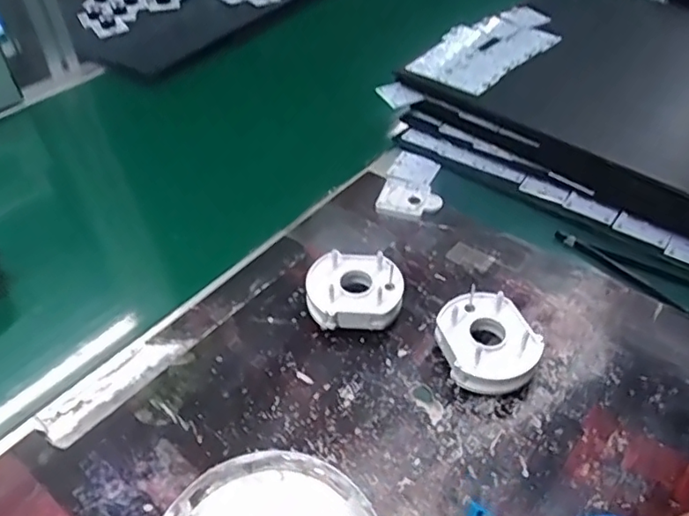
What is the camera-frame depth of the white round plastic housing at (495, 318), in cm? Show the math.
Edges: (447, 301), (520, 387)
Physical size across the line of sight ≈ 7.7 cm
Apparent size = √((520 − 447)² + (387 − 301)²) = 113 px
Focal length ≈ 580 px
Distance from the camera = focal length × physical size / apparent size = 580 × 7.7 / 113 = 39.5 cm
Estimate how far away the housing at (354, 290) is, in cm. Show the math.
Edges: (304, 289), (404, 289)
Physical size across the line of sight ≈ 7.4 cm
Apparent size = 404 − 304 = 100 px
Distance from the camera = focal length × physical size / apparent size = 580 × 7.4 / 100 = 42.9 cm
